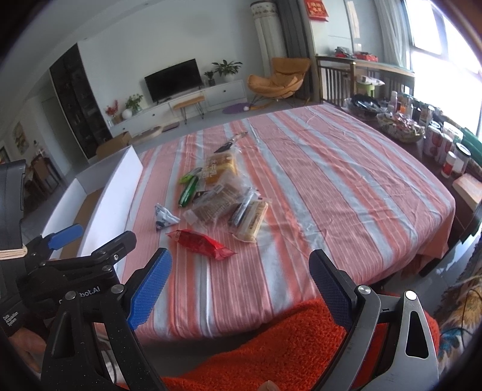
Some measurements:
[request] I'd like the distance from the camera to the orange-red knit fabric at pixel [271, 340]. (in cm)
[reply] 16.3 centimeters
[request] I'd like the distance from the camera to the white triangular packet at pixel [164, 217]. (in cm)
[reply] 35.3 centimeters
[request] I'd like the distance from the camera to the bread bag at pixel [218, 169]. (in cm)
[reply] 41.2 centimeters
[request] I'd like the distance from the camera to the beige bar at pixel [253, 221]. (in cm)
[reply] 31.7 centimeters
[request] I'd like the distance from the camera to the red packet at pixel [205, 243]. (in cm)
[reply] 29.0 centimeters
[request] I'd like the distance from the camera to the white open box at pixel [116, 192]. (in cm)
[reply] 40.0 centimeters
